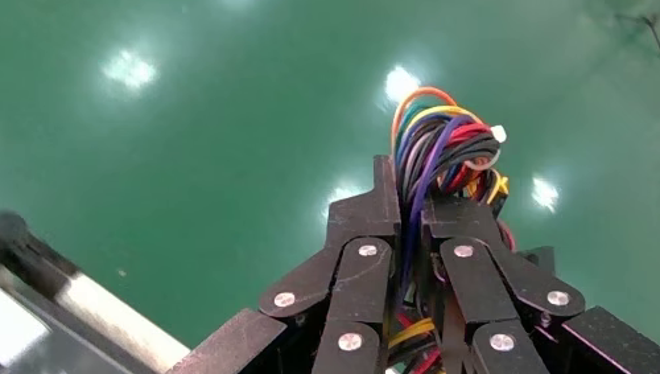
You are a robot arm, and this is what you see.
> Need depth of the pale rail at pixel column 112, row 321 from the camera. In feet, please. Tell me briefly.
Around 1.5 feet.
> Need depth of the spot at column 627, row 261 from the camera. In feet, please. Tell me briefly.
Around 8.7 feet.
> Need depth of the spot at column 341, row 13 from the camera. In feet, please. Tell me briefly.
Around 8.7 feet.
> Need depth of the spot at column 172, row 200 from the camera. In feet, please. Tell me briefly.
Around 5.6 feet.
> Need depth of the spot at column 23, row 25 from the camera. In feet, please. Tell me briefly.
Around 5.8 feet.
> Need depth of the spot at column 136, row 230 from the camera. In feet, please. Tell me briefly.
Around 5.2 feet.
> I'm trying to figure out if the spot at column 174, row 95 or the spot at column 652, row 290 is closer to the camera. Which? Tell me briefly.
The spot at column 174, row 95.
